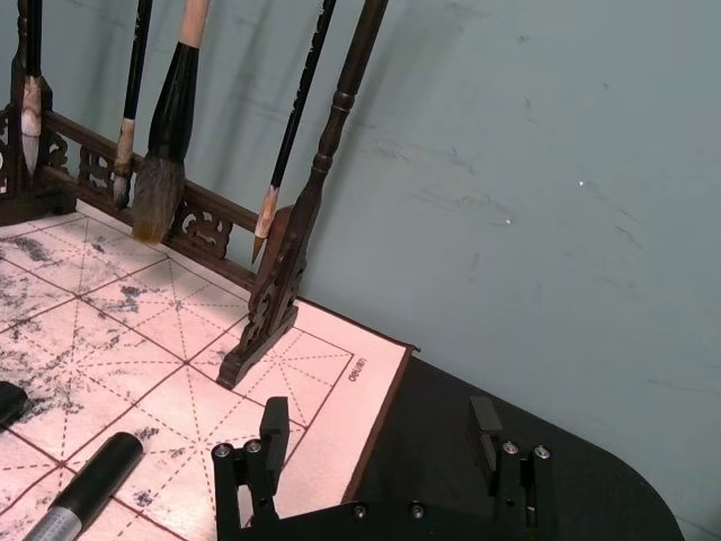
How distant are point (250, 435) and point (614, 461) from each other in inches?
12.50

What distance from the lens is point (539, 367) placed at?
1.360 ft

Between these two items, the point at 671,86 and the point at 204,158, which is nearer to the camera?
the point at 671,86

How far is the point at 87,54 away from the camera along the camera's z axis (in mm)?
433

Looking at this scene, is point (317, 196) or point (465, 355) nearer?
point (317, 196)

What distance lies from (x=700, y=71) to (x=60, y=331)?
480mm

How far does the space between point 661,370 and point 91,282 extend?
0.488 metres

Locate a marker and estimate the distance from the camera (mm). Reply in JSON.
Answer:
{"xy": [96, 479], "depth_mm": 215}

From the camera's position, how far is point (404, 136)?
1.243ft

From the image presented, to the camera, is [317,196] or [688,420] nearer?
[317,196]

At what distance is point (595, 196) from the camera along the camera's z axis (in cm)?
35.3

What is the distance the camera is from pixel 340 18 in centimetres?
36.0

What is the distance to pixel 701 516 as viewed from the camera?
419 millimetres

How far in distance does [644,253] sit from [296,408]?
0.302 metres

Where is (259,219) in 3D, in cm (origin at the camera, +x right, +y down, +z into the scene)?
(-6.7, -3.5, 30.4)

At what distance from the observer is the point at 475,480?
0.313 meters

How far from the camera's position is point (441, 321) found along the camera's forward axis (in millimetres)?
427

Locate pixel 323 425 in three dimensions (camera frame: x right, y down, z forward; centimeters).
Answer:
(-2.4, 10.9, 31.2)
